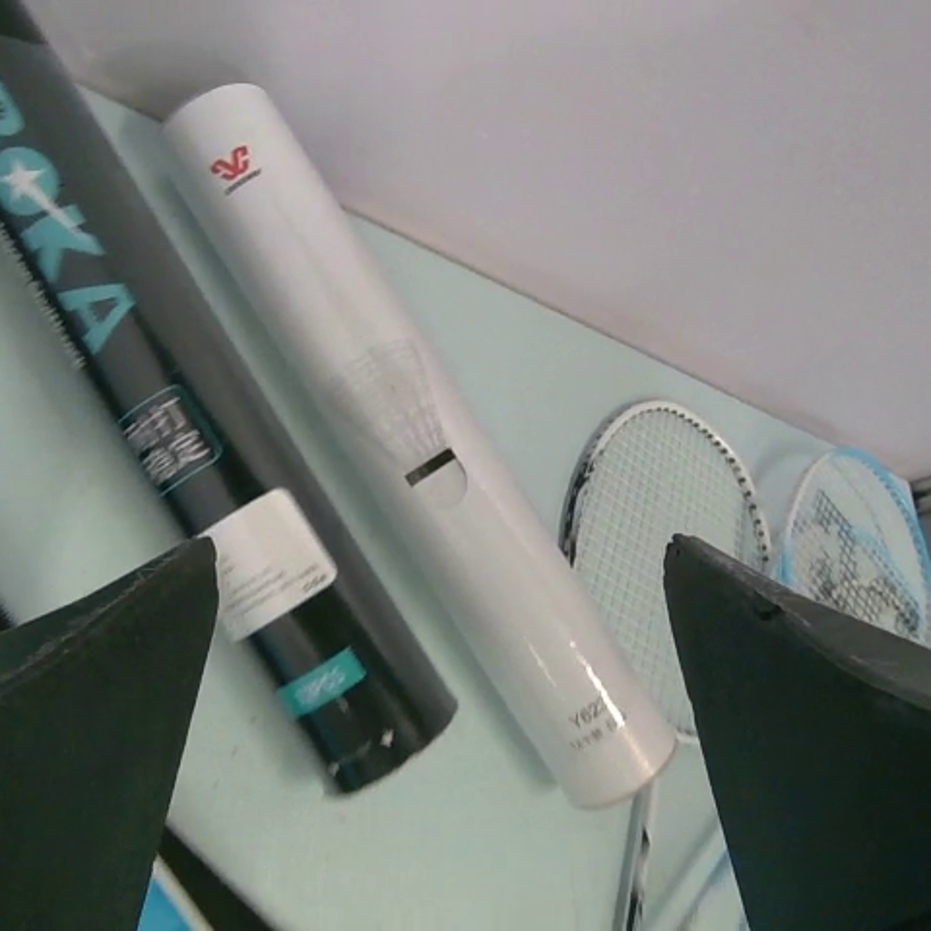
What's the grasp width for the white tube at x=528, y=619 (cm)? 6.0 centimetres
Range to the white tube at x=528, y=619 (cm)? 36.7 centimetres
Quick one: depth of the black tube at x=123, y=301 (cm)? 29.7 centimetres
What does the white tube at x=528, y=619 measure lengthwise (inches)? 15.7 inches
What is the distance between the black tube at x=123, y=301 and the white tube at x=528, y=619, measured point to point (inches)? 9.0 inches
